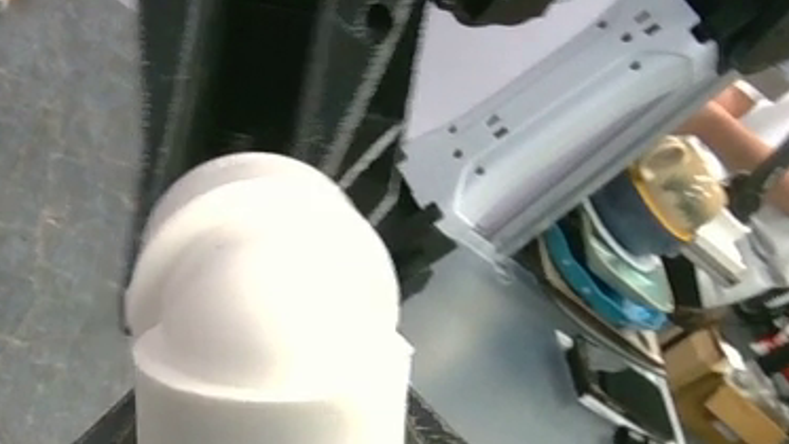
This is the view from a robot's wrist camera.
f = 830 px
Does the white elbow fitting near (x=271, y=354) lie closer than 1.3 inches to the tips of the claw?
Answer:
no
